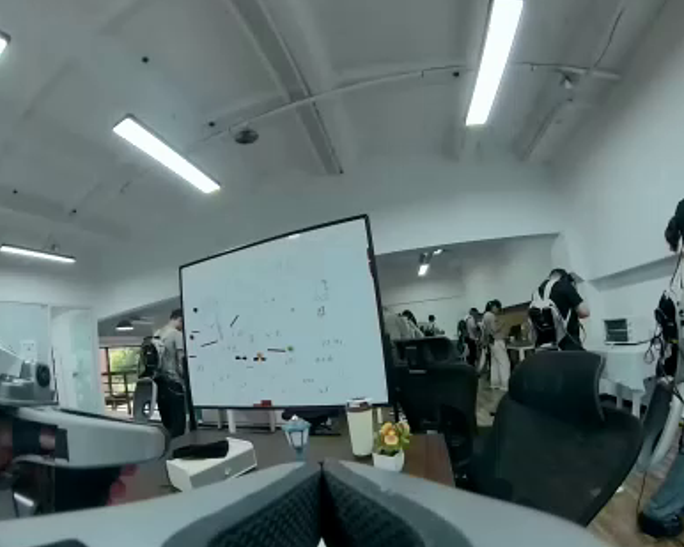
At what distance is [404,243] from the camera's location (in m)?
3.414

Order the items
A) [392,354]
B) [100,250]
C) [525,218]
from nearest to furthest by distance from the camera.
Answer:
[392,354] < [525,218] < [100,250]

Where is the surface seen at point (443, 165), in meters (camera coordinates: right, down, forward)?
(1.363, -1.485, 3.529)

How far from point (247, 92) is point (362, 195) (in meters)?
1.848

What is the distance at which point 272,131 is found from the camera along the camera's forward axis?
3055 millimetres

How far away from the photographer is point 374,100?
2710 mm

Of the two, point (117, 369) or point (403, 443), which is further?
point (117, 369)

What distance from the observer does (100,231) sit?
3939 millimetres

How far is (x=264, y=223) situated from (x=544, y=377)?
3.664 meters

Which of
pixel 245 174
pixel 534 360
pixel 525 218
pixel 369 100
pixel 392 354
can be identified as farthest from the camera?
pixel 245 174

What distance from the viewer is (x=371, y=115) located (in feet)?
9.676

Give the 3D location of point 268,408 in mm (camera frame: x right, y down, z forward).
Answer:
(-380, 686, 1224)

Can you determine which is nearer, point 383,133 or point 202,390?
point 202,390

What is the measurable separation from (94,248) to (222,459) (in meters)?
6.051

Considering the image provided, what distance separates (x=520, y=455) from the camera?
0.574 metres

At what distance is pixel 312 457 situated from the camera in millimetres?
750

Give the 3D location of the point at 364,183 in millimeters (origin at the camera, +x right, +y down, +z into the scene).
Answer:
(302, -1229, 3657)

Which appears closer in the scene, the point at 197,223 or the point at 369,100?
the point at 369,100

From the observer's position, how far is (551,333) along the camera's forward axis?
1956 millimetres

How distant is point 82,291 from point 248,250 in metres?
5.316

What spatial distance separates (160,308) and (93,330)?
1828 mm

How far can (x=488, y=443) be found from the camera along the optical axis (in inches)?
28.41

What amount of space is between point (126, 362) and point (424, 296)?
18.881ft
